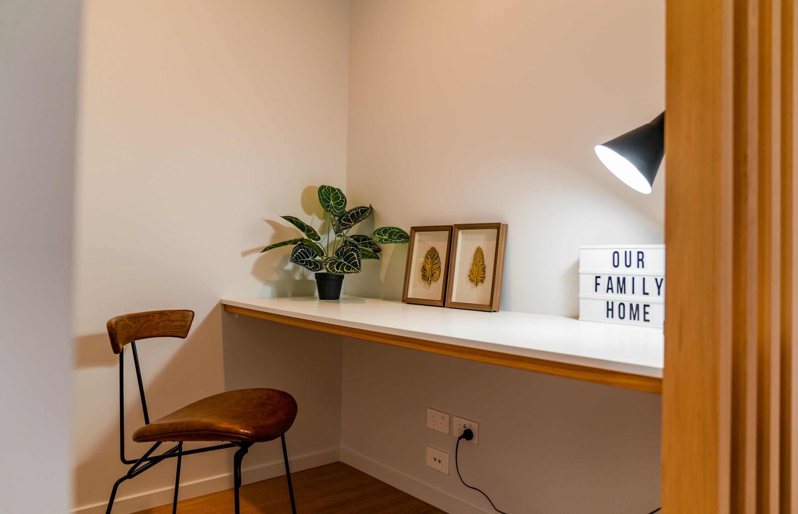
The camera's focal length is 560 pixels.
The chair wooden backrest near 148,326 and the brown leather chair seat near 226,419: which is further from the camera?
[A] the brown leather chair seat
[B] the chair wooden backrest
[B]
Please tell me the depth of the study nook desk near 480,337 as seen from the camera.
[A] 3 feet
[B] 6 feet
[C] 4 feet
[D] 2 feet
[C]
